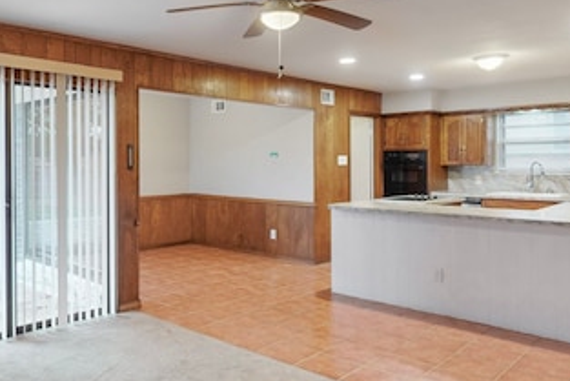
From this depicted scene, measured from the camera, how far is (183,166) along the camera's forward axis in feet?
29.0

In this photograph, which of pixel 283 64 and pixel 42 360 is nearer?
pixel 42 360

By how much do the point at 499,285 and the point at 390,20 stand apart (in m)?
2.23

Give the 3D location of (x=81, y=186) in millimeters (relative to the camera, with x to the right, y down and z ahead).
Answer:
(-1662, -39, 4570)

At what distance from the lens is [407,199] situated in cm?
591

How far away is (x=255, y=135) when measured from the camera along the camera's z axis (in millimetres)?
7850

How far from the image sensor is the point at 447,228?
4.65m

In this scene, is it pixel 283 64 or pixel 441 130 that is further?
pixel 441 130

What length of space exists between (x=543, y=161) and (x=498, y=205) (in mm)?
1096

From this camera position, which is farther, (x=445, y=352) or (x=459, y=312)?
(x=459, y=312)

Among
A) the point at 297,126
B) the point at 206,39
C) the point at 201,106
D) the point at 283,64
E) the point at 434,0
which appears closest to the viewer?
the point at 434,0

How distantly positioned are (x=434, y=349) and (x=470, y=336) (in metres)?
0.43

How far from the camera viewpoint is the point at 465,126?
292 inches

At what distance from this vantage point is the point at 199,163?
345 inches

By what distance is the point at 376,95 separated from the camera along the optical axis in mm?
7943

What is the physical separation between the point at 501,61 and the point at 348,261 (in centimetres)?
245

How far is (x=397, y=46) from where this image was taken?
4791 millimetres

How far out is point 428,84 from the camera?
23.4 feet

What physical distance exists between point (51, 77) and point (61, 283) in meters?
1.63

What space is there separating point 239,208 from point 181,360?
445 cm

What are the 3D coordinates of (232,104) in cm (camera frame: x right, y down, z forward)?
(-78, -129, 818)

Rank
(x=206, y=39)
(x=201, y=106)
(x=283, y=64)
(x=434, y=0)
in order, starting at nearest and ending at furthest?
(x=434, y=0) < (x=206, y=39) < (x=283, y=64) < (x=201, y=106)

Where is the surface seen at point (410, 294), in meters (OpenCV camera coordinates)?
(1.12, 0.91, 4.89)
